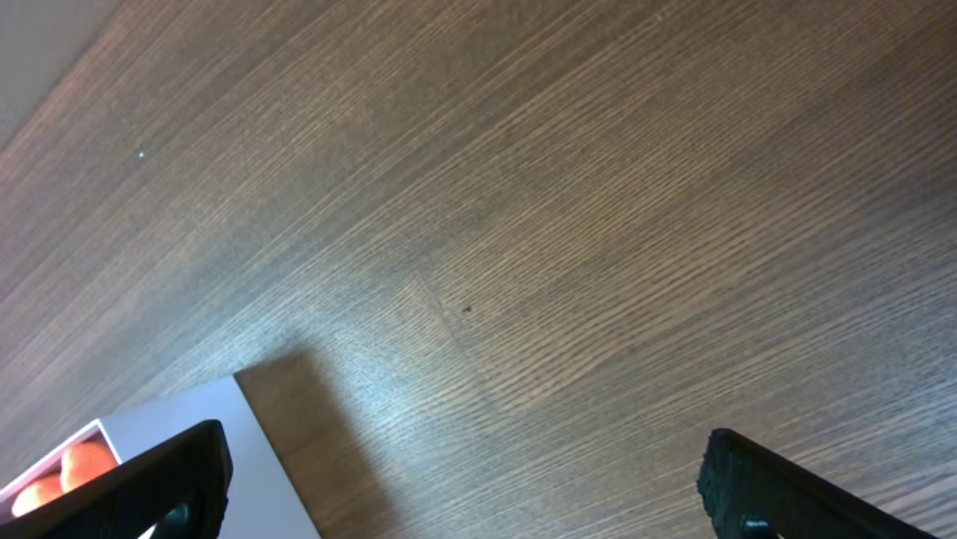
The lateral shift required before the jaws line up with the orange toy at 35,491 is 25.4 centimetres left.
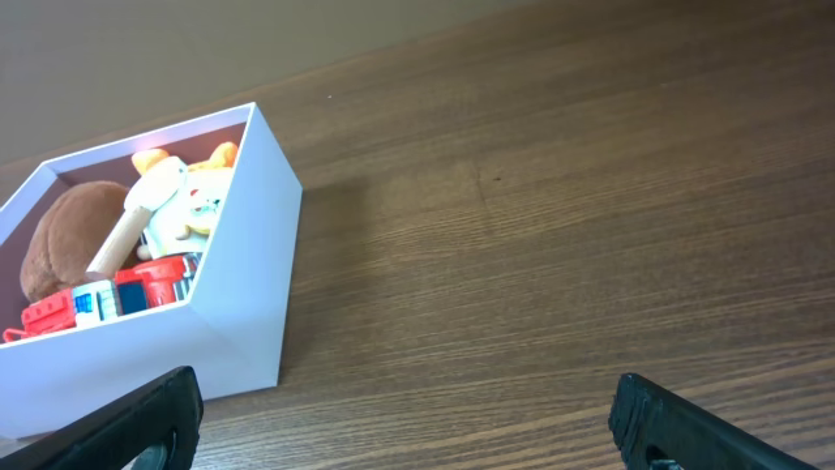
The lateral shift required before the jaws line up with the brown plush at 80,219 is 22.7 centimetres left.
